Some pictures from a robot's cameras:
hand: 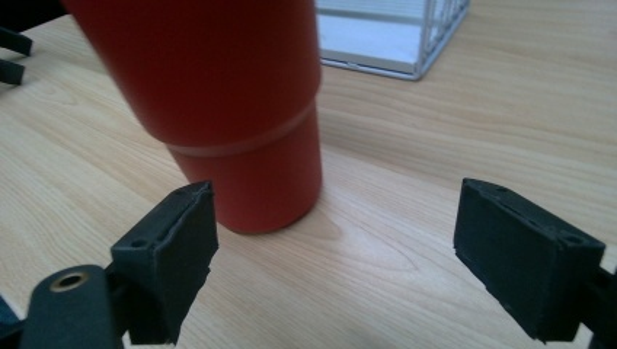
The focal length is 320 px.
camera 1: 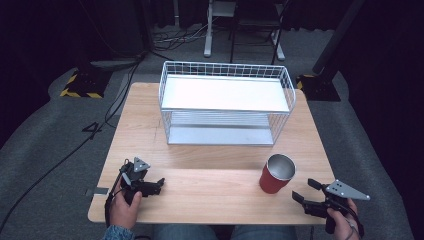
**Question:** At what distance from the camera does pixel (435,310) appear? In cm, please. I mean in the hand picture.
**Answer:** 13.6

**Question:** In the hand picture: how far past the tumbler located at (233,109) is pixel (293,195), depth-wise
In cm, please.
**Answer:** 4.9

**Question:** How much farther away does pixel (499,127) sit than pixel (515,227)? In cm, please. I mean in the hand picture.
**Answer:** 14.2

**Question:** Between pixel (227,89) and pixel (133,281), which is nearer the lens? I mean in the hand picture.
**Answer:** pixel (133,281)

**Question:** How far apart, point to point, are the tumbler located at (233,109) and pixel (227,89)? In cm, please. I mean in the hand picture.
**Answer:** 0.8

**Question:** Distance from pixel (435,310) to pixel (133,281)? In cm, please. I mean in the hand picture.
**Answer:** 12.3

